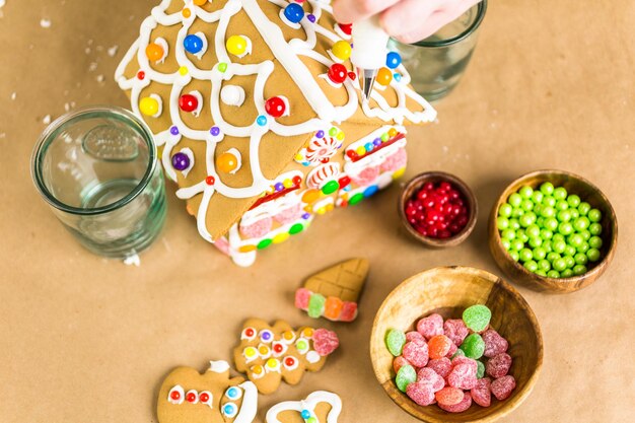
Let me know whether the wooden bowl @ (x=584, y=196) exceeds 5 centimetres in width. Yes.
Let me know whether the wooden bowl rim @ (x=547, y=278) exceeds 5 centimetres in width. Yes.
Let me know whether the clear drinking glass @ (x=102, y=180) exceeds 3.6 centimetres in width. Yes.
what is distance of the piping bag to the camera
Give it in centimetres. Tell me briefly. Roughly 70 centimetres from the viewpoint.
